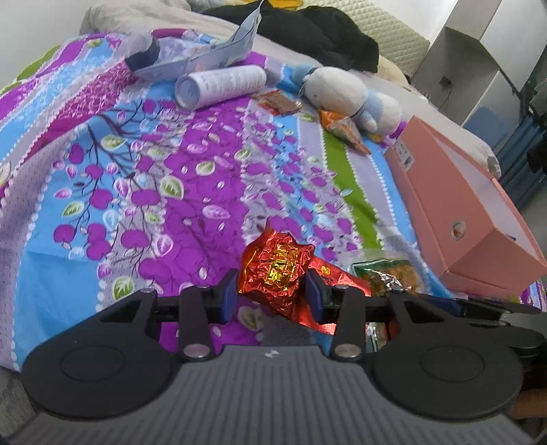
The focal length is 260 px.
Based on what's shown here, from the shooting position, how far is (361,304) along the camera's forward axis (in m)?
0.09

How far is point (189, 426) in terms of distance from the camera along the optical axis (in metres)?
0.03

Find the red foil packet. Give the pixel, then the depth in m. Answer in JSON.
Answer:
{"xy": [279, 270], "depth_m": 0.151}

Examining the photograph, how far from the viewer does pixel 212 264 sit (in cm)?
19.7

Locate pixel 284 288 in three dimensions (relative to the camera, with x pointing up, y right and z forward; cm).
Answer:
(-4.2, 0.6, 14.4)

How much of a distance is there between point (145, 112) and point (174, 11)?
55.3cm

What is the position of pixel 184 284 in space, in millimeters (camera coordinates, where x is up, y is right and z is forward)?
(-52, -66, 177)

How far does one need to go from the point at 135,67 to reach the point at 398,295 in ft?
1.33

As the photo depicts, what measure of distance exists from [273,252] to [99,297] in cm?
12.7

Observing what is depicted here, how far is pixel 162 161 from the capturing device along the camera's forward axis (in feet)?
0.80

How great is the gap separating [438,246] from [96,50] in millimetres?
735

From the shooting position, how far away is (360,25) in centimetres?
146.5

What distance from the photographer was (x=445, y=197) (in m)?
0.31

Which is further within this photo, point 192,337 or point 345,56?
point 345,56

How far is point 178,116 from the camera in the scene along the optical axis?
0.32 meters

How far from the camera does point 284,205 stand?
0.878 feet

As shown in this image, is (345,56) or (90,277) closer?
(90,277)
